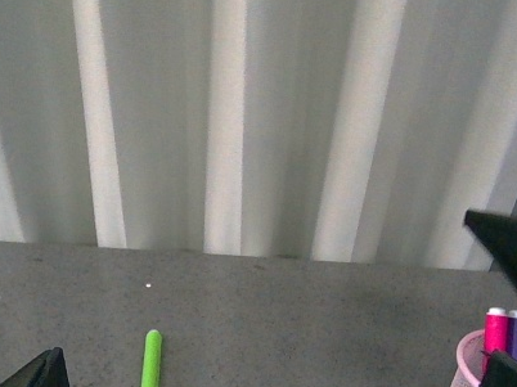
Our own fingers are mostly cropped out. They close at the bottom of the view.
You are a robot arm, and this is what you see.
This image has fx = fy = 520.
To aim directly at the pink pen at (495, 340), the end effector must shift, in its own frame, down.
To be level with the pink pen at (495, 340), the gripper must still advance 213 mm.
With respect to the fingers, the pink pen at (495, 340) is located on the right.
